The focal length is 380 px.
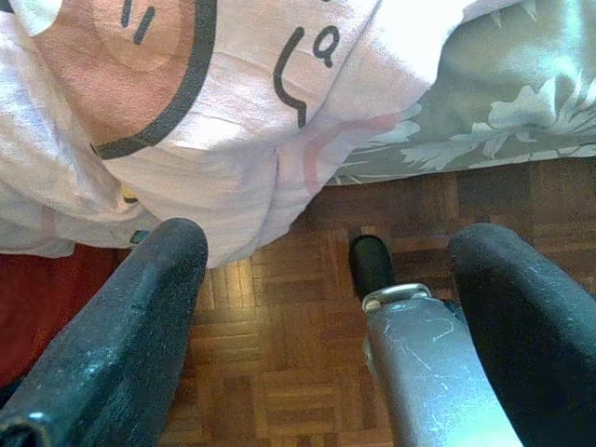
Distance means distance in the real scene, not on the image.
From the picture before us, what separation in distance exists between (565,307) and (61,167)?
266 millimetres

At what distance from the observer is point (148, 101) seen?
0.189 meters

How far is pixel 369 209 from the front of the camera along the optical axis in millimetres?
674

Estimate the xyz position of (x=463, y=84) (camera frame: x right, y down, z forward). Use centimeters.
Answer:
(10.9, -9.3, 24.7)

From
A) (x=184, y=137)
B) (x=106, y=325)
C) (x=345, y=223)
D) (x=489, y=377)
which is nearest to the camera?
(x=106, y=325)

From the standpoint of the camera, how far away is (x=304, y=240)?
679 mm

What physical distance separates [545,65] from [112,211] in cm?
31.4

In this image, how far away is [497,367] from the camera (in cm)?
7.9

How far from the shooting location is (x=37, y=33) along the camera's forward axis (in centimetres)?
18.4

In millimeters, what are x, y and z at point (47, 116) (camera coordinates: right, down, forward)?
(-150, -63, 219)

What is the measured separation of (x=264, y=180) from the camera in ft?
0.837

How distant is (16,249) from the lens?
1.240 feet

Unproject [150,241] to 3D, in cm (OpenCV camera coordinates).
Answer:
(-3.3, 0.4, 8.3)

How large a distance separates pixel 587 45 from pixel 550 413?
0.898ft

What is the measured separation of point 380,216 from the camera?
2.209 feet

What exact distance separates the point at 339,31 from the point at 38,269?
1.601 ft

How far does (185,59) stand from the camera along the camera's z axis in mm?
179

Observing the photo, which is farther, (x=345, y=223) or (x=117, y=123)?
(x=345, y=223)

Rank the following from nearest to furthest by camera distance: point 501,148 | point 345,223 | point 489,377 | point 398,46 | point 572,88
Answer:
point 489,377
point 398,46
point 572,88
point 501,148
point 345,223

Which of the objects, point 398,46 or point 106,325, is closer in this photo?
point 106,325

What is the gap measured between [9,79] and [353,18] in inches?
7.48

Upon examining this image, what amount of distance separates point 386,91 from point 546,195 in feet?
2.053

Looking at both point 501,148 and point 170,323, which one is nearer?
point 170,323
